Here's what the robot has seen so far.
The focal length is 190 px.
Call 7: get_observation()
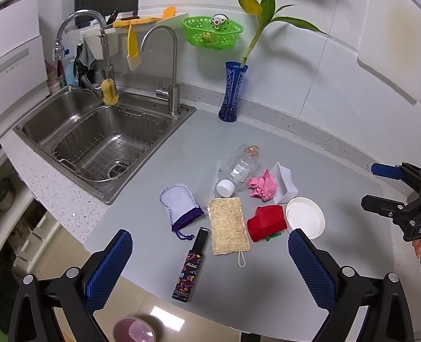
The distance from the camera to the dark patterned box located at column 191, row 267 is 24.8 centimeters.
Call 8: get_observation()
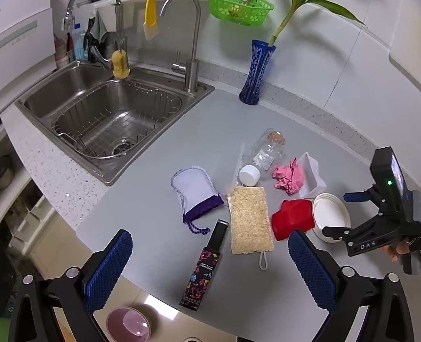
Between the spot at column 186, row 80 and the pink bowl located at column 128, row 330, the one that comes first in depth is the spot at column 186, row 80.
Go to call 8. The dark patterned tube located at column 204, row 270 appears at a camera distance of 20.1 centimeters.
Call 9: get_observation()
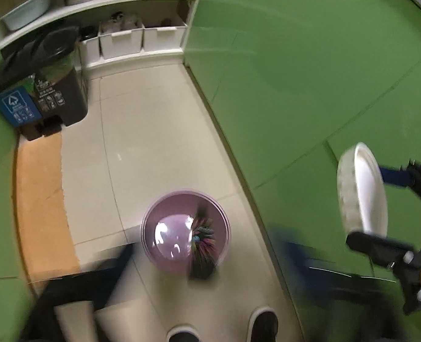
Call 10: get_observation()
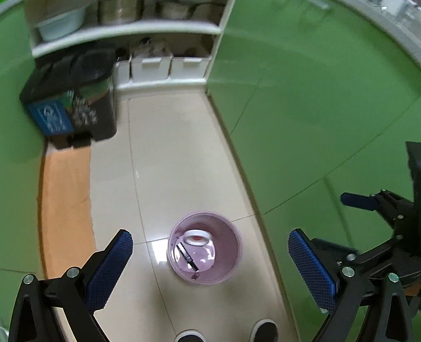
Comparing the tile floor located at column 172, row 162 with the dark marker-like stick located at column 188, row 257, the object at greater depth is the tile floor.
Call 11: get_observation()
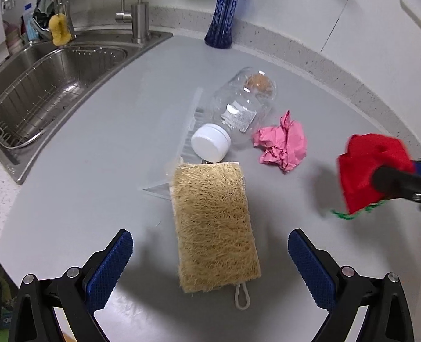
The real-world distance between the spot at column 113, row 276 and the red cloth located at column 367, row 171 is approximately 16.8 centimeters.
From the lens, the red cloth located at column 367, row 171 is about 9.5 centimeters away.
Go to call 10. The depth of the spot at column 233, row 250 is 52.7 centimeters.
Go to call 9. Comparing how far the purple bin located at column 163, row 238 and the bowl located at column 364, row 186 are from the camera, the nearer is the bowl.
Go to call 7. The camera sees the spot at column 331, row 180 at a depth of 43.9 centimeters.
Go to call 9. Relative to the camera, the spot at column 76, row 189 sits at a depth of 54.8 centimeters.
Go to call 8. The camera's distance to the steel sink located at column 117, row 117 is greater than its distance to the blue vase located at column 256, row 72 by 16.9 centimeters.
